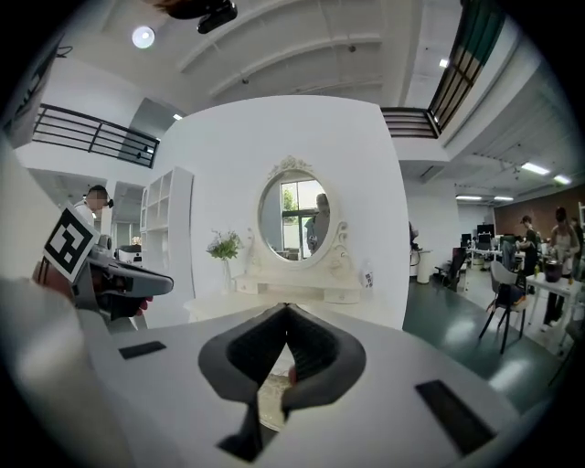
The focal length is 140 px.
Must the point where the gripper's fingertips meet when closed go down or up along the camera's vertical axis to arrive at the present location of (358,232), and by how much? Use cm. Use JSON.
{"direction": "up", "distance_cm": 7.1}

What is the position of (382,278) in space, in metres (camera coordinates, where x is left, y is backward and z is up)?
(-0.499, -0.651, -0.229)

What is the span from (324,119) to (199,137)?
159.6cm

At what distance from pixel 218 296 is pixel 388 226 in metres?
1.04

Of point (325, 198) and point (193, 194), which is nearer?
point (325, 198)

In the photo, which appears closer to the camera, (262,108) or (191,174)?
(262,108)

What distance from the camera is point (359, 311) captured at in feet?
1.90

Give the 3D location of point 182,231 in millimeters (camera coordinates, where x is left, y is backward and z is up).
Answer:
(1143, -1252, 45)

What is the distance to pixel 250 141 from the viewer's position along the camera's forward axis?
1.00 meters

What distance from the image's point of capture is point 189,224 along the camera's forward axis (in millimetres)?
1343

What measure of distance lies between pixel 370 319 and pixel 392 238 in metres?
0.46

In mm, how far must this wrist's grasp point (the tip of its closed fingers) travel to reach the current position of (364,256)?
713

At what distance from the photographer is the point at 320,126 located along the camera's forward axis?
2.579 feet

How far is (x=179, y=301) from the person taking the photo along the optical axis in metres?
1.13

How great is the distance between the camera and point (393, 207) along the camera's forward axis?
0.65 m

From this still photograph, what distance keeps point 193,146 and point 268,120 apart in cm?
120.7

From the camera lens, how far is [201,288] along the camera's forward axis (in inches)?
50.11

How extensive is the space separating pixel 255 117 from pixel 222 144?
42.9 cm

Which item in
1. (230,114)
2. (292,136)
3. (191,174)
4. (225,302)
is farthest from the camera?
(191,174)

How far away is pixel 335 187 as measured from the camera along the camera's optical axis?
0.75 meters

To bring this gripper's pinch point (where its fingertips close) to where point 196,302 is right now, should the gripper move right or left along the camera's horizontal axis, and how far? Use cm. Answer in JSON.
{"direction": "left", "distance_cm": 50.6}

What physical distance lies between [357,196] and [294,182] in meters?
0.39

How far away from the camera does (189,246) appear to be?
133.1 centimetres

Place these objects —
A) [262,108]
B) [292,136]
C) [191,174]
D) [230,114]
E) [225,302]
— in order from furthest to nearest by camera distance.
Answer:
1. [191,174]
2. [230,114]
3. [262,108]
4. [292,136]
5. [225,302]

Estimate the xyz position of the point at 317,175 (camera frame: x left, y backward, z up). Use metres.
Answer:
(-0.163, -0.774, 0.356)

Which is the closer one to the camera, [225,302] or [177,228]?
[225,302]

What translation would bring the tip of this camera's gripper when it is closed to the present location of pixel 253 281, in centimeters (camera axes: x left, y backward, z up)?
(20.8, -67.3, -21.9)
